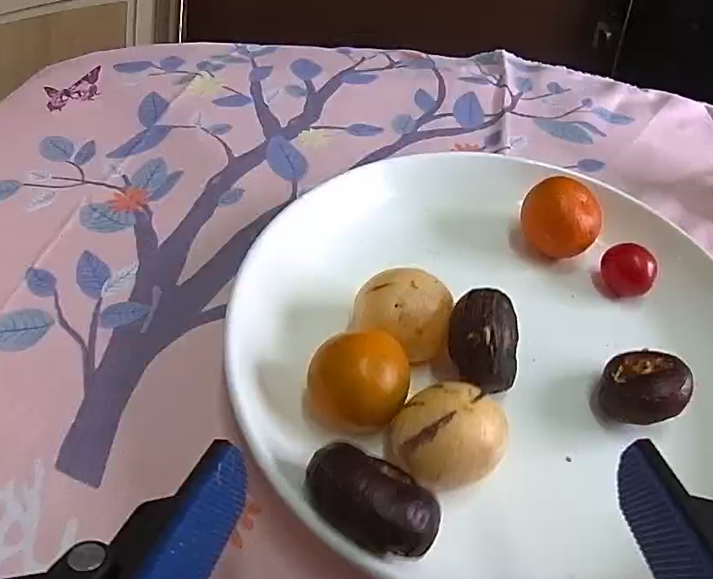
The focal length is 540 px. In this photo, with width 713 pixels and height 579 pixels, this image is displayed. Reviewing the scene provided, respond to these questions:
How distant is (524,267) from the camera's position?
0.279 m

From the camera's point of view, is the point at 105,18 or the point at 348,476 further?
the point at 105,18

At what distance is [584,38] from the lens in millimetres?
939

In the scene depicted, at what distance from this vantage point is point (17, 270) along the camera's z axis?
0.261 m

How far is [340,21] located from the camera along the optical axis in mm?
965

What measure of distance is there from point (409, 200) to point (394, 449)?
0.502 feet

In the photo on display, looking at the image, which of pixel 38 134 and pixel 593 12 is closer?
pixel 38 134

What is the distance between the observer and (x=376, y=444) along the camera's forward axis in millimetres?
198

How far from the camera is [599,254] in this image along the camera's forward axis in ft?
0.934

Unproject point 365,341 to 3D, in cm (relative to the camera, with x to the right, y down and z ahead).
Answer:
(0.3, 1.8, 19.1)

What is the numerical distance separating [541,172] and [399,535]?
0.233 metres

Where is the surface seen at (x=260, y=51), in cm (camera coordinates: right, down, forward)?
(-9.6, -22.4, 47.0)

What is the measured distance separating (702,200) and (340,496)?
1.211 feet

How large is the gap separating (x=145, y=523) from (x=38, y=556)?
0.129 meters

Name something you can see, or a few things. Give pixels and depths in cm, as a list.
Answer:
- separate dark brown fruit [644,387]: 19.8 cm
- pale tan fruit [450,435]: 17.1 cm
- small red tomato [627,269]: 25.3 cm
- yellow-orange fruit [357,378]: 18.5 cm

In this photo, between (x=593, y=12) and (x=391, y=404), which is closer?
(x=391, y=404)

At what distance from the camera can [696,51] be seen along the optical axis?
2.725 feet

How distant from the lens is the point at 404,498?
0.483ft
